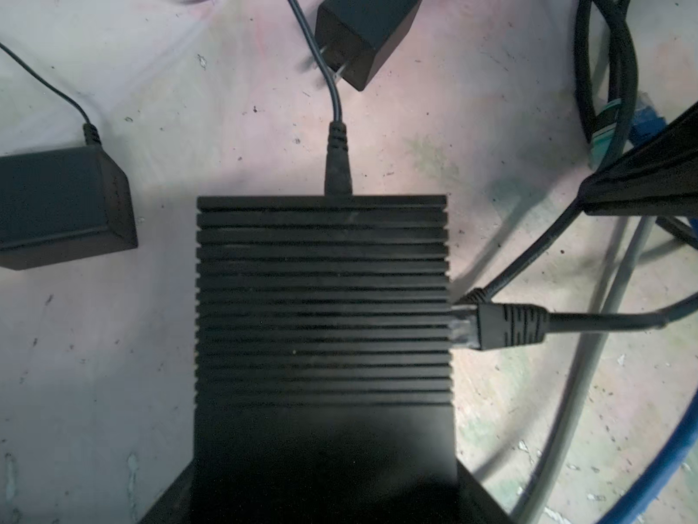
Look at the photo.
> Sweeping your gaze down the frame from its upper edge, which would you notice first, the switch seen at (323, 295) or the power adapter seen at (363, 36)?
The power adapter
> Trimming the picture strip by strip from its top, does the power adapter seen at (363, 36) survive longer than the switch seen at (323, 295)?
No
